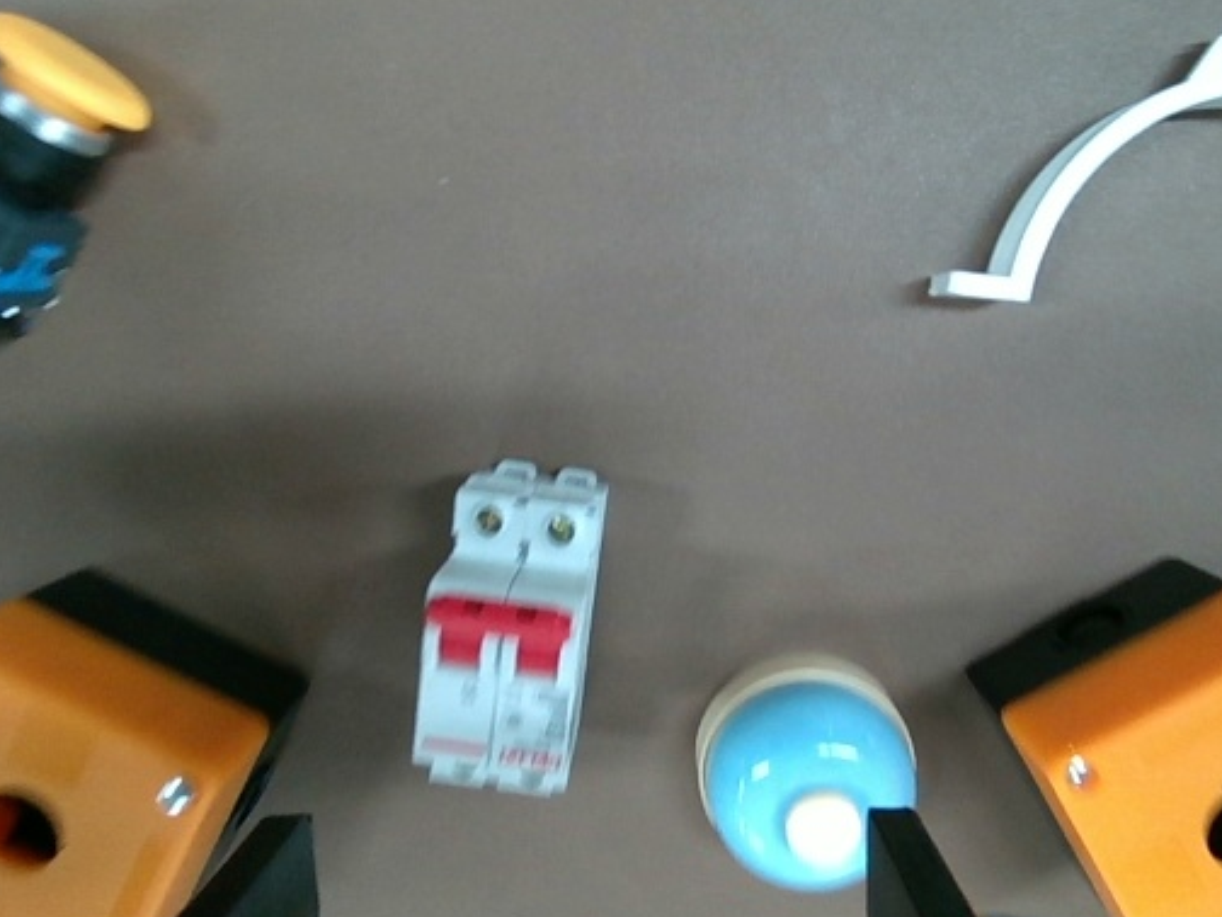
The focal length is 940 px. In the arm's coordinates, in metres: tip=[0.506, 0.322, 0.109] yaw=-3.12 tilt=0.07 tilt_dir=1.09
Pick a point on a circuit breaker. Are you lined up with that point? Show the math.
Circuit breaker: pixel (507, 631)
Going straight down, the gripper lands at: (626, 619)
Gap right in the image ≈ -0.023 m
Gap up in the image ≈ 0.019 m
Image right, in the arm's axes = (cos(yaw), sin(yaw)) = (cos(-3.12), sin(-3.12)) = (-1.000, -0.022)
Image up, in the arm's axes = (-sin(yaw), cos(yaw)) = (0.022, -1.000)
Move = gap right × image right + gap up × image up = -0.023 × (-1.000, -0.022) + 0.019 × (0.022, -1.000) = (0.023, -0.018) m
New position = tip + move = (0.506, 0.322) + (0.023, -0.018) = (0.529, 0.304) m
Length of the move = √(0.023² + (-0.018)²) = 0.029 m
Lined up (within 0.02 m)? 0.029 ≥ 0.02, so no
